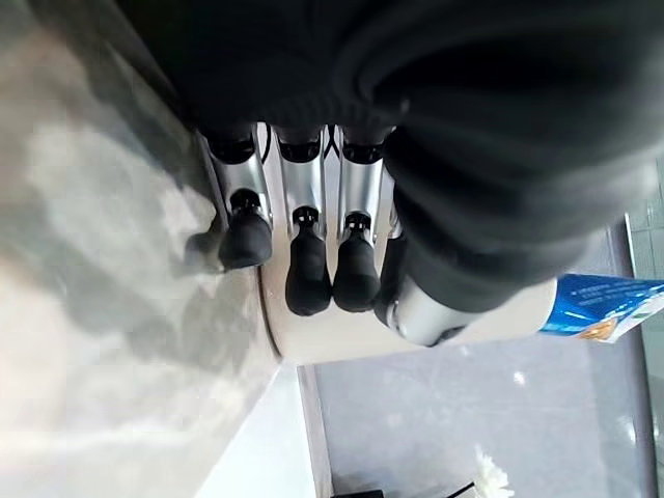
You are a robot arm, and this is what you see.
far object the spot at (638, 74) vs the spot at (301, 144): the spot at (301, 144)
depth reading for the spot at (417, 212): 71 mm
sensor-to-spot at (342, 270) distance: 131 mm
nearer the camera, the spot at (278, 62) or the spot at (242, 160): the spot at (278, 62)
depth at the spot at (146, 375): 72 mm
